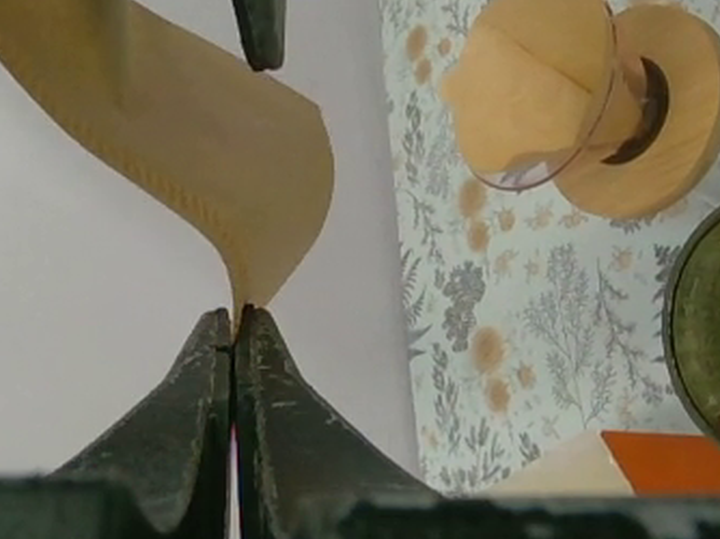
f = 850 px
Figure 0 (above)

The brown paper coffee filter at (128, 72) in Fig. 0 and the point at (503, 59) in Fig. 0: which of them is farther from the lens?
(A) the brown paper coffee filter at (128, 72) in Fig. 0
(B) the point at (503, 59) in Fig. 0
B
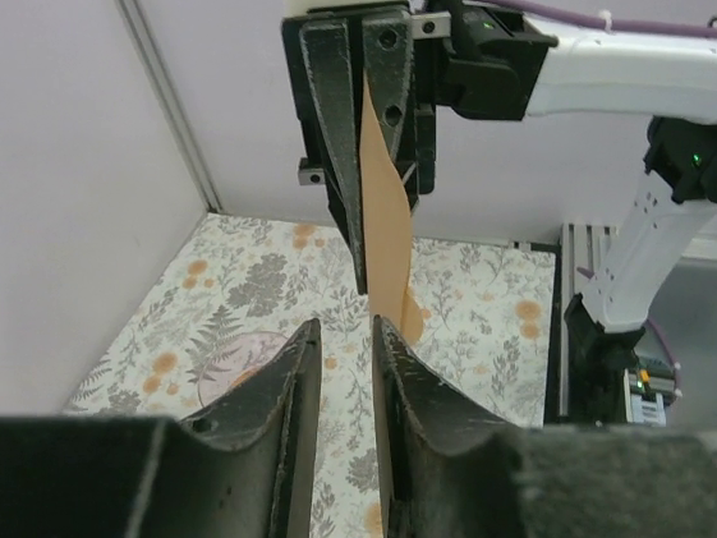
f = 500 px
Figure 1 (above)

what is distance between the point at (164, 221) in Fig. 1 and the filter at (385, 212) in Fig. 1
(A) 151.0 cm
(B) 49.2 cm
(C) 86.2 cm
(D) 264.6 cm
C
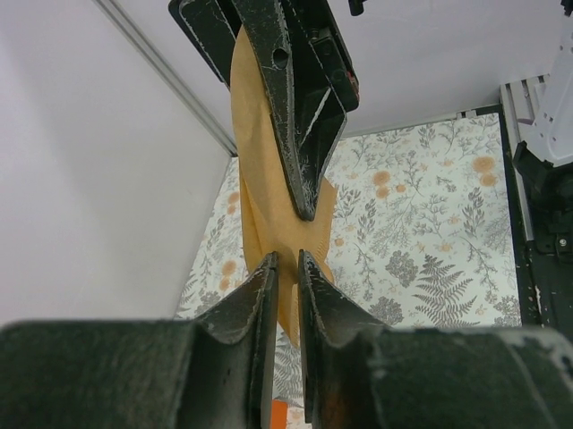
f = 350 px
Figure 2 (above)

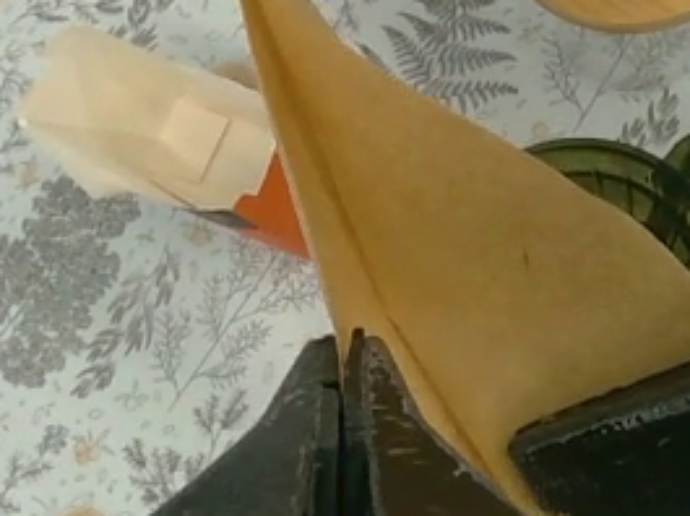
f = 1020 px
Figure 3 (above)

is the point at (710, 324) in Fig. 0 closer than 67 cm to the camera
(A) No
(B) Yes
B
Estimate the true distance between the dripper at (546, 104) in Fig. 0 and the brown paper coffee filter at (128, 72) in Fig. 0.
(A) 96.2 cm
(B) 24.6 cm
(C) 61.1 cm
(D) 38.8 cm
D
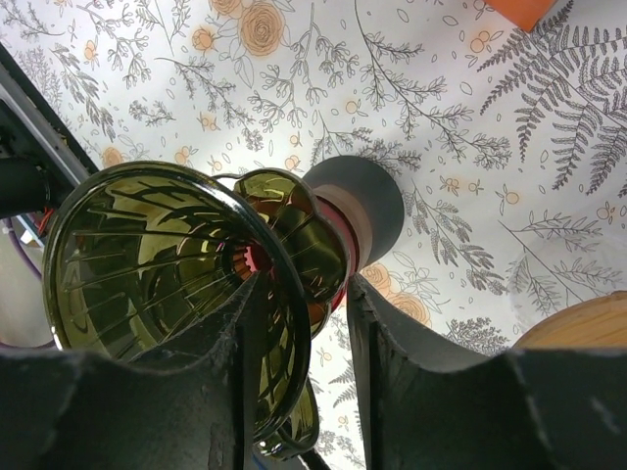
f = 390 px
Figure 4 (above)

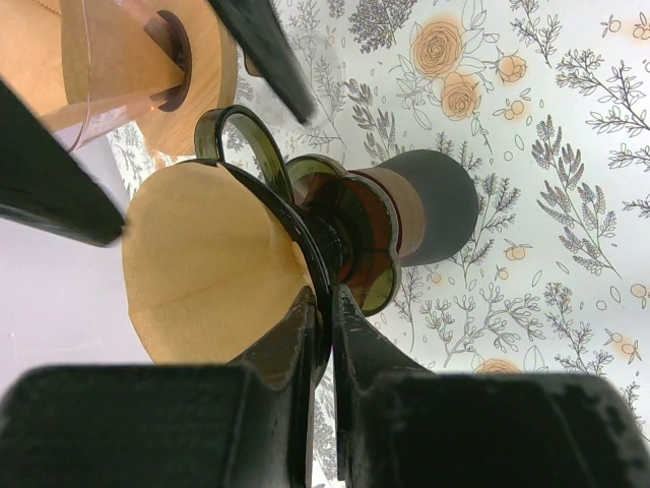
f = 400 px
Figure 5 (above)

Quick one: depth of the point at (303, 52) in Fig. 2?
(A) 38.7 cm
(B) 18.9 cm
B
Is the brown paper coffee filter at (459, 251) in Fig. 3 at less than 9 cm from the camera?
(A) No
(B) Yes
A
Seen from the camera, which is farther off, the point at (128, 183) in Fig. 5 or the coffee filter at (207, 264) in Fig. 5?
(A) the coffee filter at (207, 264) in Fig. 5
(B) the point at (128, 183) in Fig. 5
B
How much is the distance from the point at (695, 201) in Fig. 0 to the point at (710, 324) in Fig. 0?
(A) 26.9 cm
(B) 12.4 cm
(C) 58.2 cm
A
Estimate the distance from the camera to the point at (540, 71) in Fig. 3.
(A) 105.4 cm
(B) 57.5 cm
B
